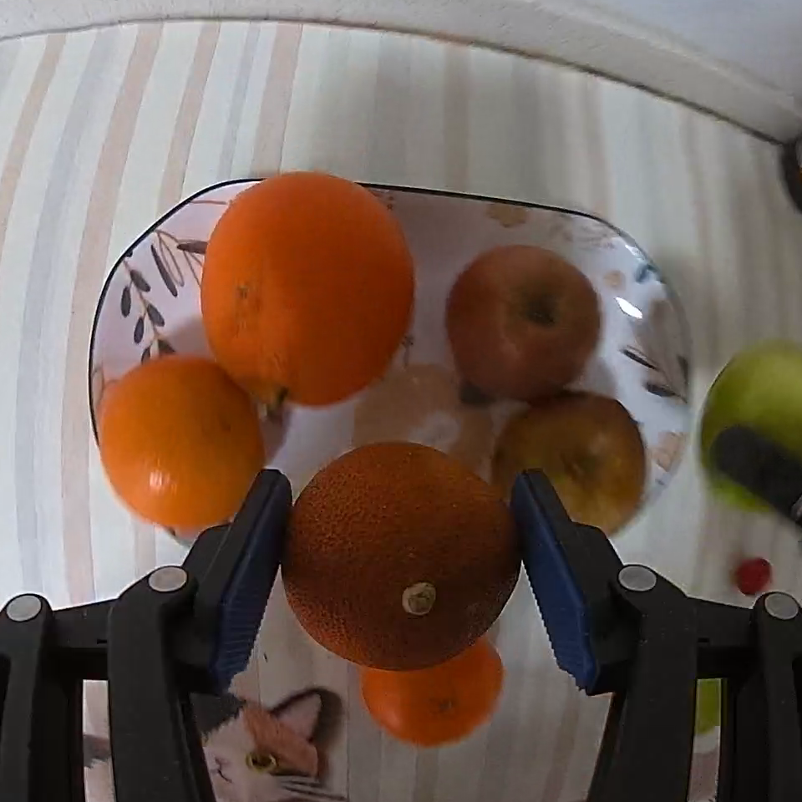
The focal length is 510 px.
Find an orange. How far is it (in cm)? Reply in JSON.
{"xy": [308, 265], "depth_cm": 15.1}
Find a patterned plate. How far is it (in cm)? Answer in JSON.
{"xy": [150, 295], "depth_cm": 19.8}
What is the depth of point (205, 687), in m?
0.056
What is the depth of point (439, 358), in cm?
22.8
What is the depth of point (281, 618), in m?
0.209
